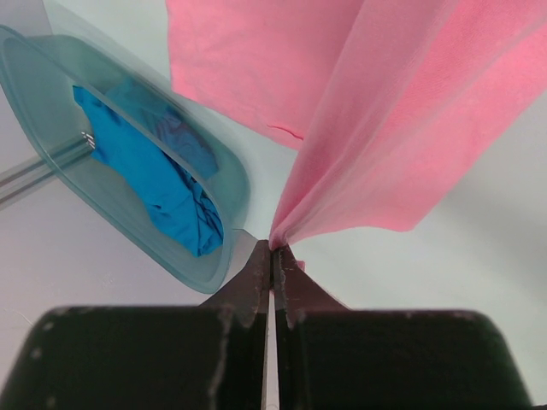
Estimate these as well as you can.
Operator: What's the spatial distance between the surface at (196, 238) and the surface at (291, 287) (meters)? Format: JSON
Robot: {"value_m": 0.377}
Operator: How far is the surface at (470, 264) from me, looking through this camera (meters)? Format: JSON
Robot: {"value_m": 0.274}
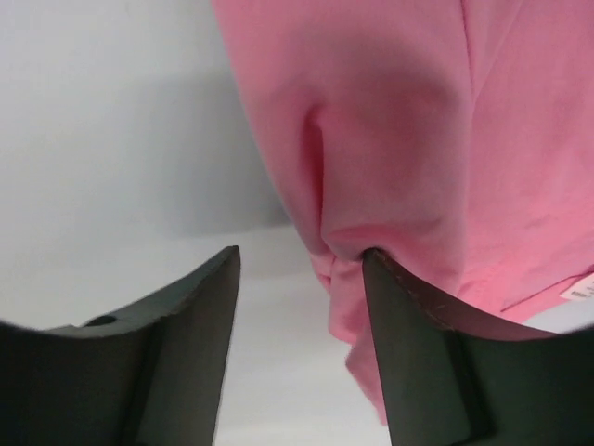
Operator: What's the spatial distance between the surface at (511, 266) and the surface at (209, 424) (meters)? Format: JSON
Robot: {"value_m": 0.160}
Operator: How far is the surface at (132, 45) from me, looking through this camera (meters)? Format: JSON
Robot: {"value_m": 0.117}
